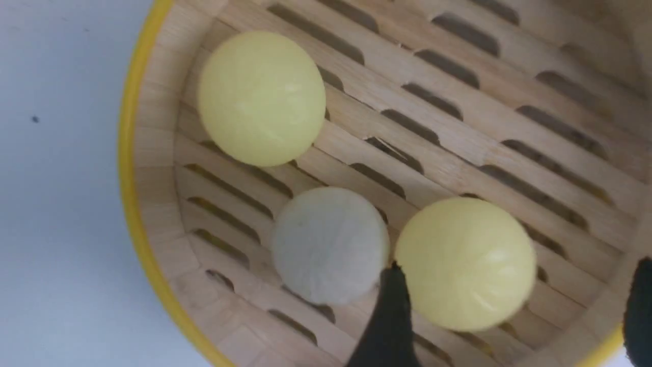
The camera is 0.253 m above the table.
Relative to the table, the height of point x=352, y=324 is 0.028 m.
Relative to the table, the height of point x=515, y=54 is 0.031 m.
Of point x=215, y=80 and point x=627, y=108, point x=215, y=80 is higher.
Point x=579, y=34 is 0.035 m above the table.
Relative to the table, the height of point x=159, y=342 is 0.000 m.
